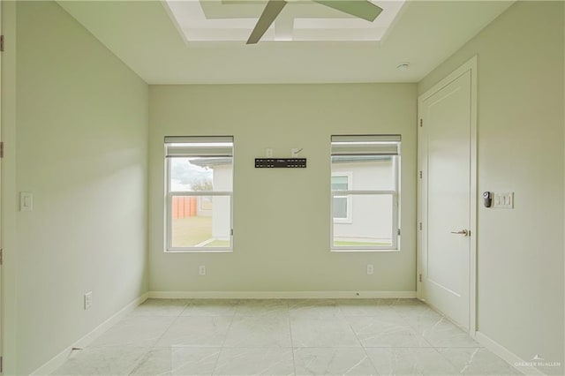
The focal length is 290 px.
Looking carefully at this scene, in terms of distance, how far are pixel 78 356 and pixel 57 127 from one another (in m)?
1.80

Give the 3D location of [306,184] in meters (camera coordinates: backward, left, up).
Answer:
(-3.60, -0.31, 0.05)

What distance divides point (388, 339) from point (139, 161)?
3.23 m

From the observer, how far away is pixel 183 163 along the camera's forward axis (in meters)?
3.73

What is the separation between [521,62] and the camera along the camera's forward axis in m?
2.08

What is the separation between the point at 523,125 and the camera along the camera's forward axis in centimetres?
207

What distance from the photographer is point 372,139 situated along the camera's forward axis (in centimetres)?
360

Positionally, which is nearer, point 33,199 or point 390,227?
point 33,199

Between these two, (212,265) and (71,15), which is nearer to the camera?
(71,15)

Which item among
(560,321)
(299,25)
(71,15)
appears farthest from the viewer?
(299,25)

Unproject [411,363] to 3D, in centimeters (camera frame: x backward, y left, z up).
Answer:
(-220, -99, -135)

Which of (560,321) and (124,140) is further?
(124,140)

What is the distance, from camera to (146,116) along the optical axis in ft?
11.7

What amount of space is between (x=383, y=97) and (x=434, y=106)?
2.05ft

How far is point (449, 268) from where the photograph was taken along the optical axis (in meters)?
2.92

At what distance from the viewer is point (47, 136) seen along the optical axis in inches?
80.1

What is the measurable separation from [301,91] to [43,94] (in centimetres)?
256

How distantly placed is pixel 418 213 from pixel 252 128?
7.60 feet

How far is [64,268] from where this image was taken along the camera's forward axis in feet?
7.27

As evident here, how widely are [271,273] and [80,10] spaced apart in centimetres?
314

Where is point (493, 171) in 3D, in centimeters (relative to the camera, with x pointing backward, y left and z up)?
(-233, -172, 13)

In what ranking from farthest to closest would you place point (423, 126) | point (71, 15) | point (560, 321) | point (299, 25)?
point (423, 126) > point (299, 25) > point (71, 15) > point (560, 321)

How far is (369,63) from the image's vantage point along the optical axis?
3.06 m
